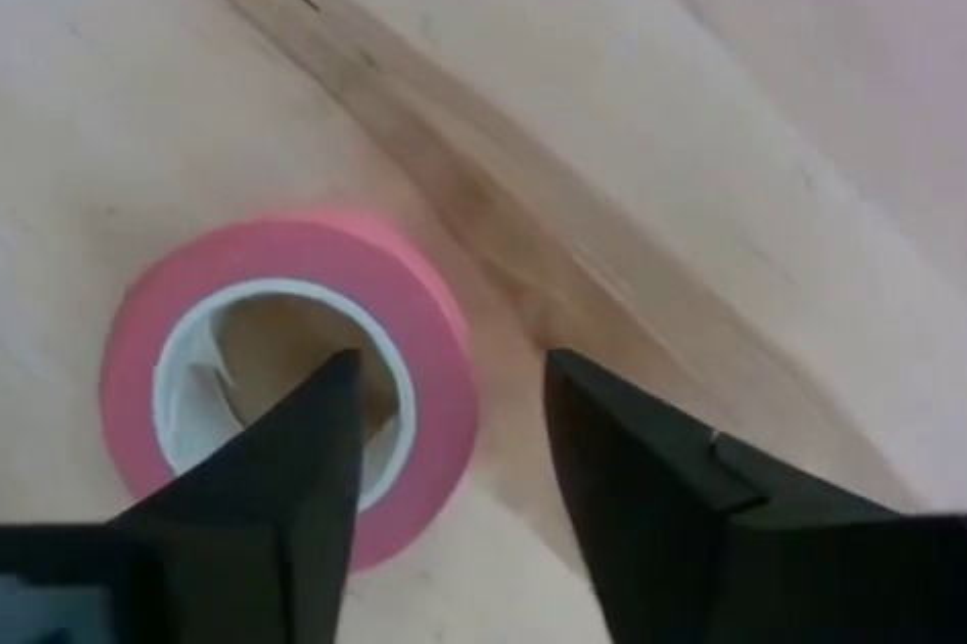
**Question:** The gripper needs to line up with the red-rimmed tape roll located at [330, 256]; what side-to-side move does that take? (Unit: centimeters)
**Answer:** 2.2 centimeters to the left

